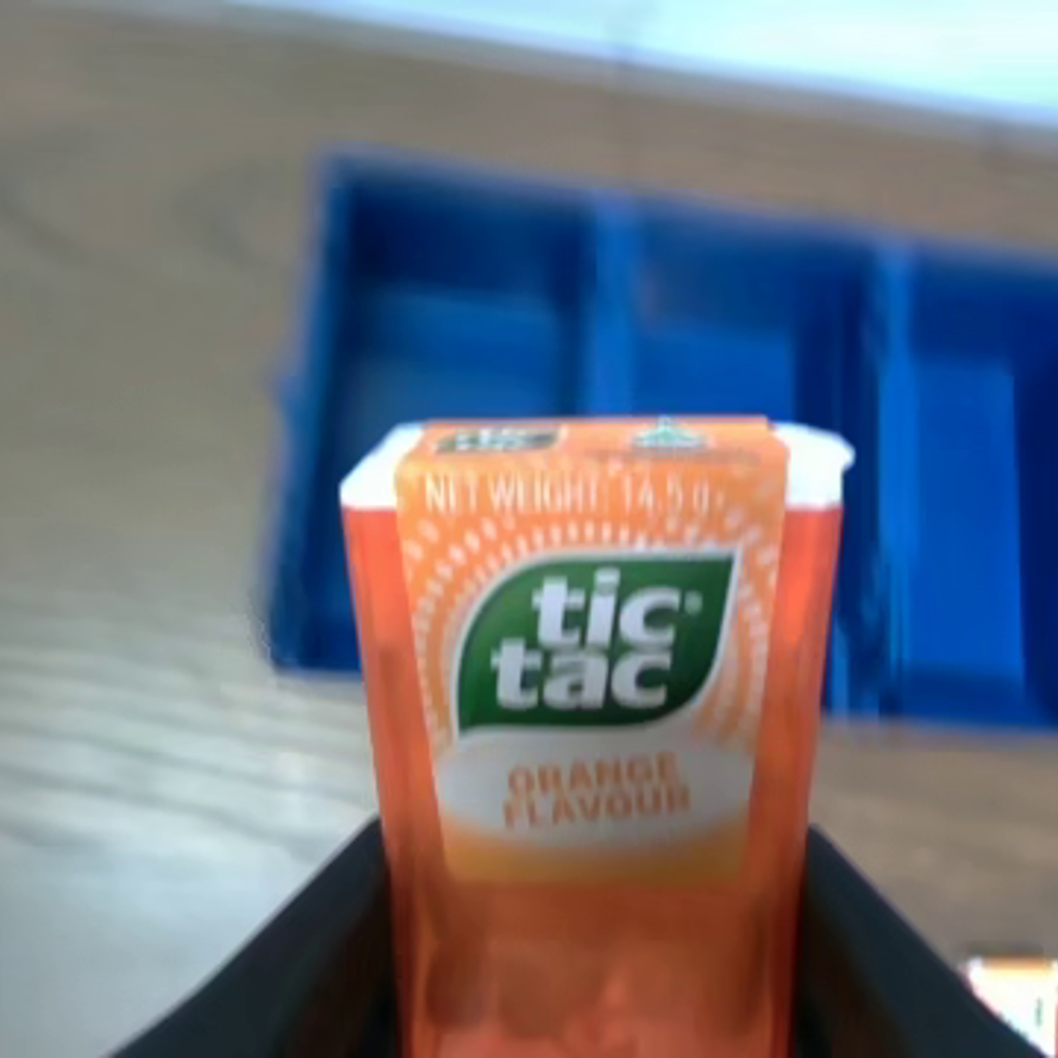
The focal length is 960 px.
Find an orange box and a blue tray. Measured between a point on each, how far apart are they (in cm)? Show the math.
Orange box: pixel (592, 556), depth ≈ 7.0 cm
Blue tray: pixel (515, 298), depth ≈ 37.3 cm
Gap in the image plane ≈ 9.6 cm
Depth gap = 37.3 − 7.0 = 30.3 cm
Distance = √(gap in the image plane² + depth gap²) = √(9.6² + 30.3²) = 31.8 cm
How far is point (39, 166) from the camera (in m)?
0.368
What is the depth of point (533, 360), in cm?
37.5
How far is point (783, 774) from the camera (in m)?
0.075
